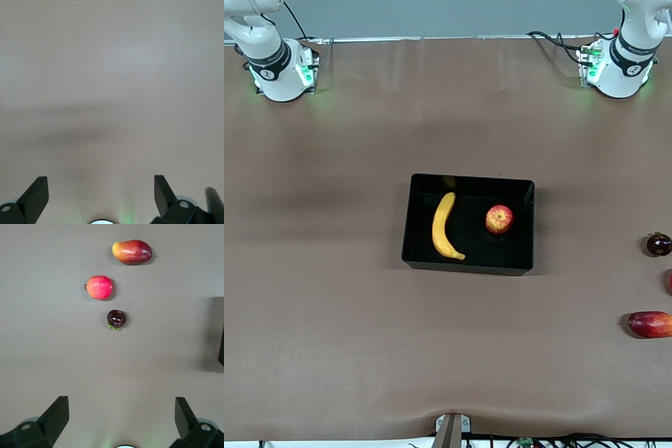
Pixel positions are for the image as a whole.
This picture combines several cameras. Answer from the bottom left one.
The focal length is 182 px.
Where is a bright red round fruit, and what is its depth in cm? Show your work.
Position in the image: (99, 287)
Endpoints: (87, 281), (111, 293)
Apparent size = sqrt((111 - 87)**2 + (293 - 281)**2) = 27 px
Actual size ~ 7.7 cm
Depth = focal length * actual size / apparent size = 182 * 7.7 / 27 = 51.9 cm
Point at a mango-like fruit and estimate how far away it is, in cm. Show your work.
Position in the image: (132, 252)
Endpoints: (113, 255), (151, 250)
Apparent size = sqrt((151 - 113)**2 + (255 - 250)**2) = 38 px
Actual size ~ 11.5 cm
Depth = focal length * actual size / apparent size = 182 * 11.5 / 38 = 55.1 cm
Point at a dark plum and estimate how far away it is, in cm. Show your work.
Position in the image: (116, 318)
Endpoints: (116, 309), (116, 330)
Apparent size = 330 - 309 = 21 px
Actual size ~ 6.5 cm
Depth = focal length * actual size / apparent size = 182 * 6.5 / 21 = 56.3 cm
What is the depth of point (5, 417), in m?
0.712
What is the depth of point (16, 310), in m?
0.638
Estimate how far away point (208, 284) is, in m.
0.582
